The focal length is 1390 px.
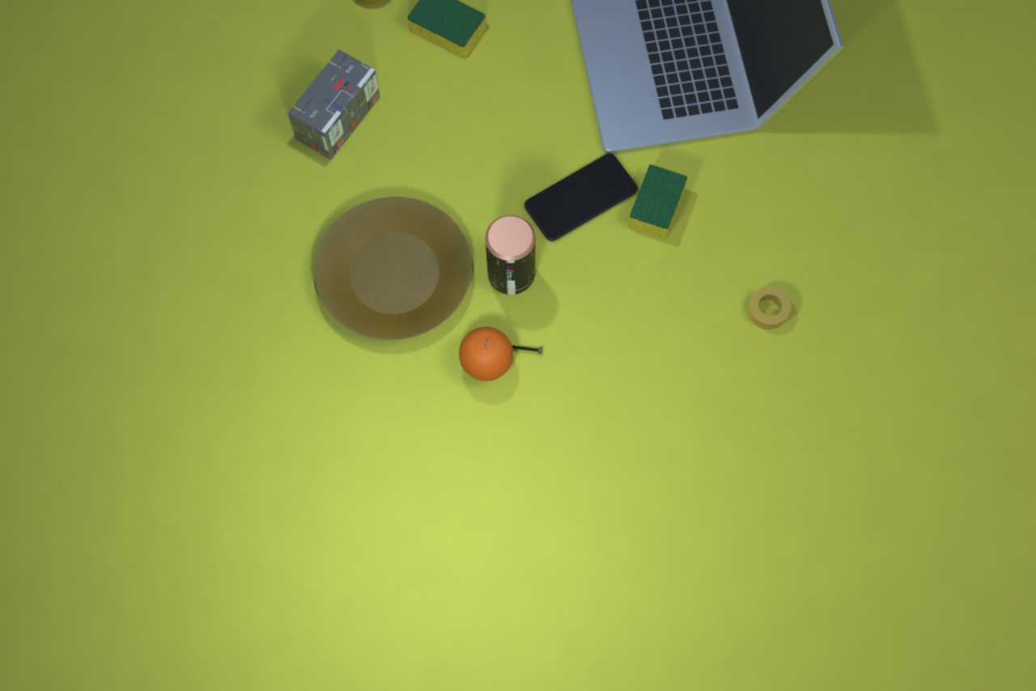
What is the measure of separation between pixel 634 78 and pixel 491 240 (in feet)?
1.278

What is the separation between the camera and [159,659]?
68.64 inches

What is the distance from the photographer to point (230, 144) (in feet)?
6.586

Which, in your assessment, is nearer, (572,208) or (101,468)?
(101,468)

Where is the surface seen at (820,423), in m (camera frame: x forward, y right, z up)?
(1.851, 0.402, -0.104)

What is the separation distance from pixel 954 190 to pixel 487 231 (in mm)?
681

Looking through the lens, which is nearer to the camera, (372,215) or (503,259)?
(503,259)

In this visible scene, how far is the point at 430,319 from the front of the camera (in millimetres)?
1889

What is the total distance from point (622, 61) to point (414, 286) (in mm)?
463

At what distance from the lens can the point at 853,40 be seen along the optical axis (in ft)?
6.774

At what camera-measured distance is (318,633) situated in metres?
1.754

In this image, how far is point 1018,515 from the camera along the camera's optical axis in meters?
1.804

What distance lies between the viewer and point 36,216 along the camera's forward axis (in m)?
1.967

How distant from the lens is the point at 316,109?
6.366 ft

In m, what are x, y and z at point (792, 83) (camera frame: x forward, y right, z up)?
(1.919, 0.379, 0.361)

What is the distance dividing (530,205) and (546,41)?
0.276 meters
